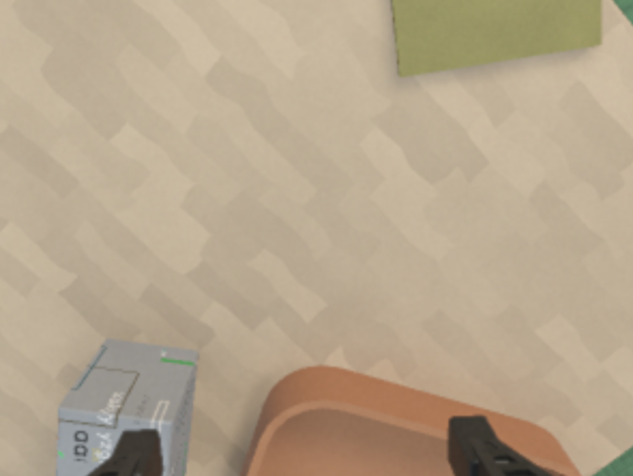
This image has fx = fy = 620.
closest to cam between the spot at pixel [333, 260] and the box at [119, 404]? the box at [119, 404]
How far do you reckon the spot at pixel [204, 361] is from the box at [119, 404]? 5.3cm
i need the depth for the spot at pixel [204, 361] 25.8cm
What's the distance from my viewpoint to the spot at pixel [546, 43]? 22.2cm
